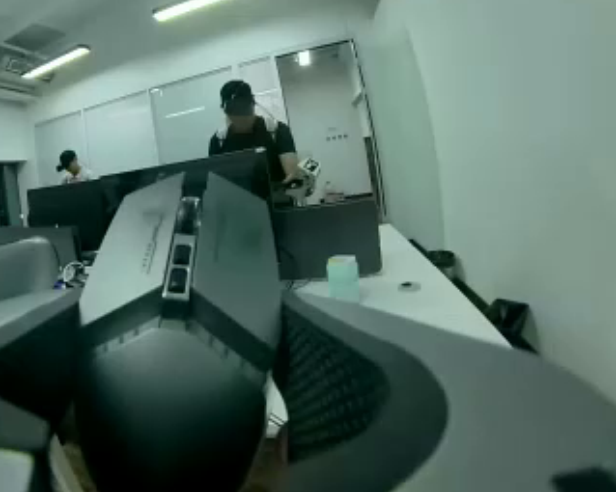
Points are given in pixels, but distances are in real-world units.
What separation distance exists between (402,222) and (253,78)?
7.510 feet

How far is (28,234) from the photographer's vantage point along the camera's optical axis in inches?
39.94

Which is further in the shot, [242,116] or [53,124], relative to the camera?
[53,124]

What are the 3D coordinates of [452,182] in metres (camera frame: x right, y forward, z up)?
(1.067, 2.183, 0.402)

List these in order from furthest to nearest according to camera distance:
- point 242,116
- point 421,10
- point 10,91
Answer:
point 10,91 → point 421,10 → point 242,116

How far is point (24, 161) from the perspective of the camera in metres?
3.07

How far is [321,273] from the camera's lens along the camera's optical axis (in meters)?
1.03

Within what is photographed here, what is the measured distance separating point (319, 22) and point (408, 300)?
3.02m

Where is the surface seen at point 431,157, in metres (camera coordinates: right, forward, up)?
(1.025, 2.397, 0.653)

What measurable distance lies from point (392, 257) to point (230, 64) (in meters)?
2.79

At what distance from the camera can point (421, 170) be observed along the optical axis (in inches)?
104.36

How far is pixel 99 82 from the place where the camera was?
2.75 meters

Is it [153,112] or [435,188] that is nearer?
[435,188]

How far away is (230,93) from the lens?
50.09 inches

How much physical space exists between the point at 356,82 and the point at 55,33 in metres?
4.20

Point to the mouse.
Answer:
(184, 242)

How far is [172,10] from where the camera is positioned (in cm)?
190.8

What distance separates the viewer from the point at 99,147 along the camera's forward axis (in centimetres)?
307.3
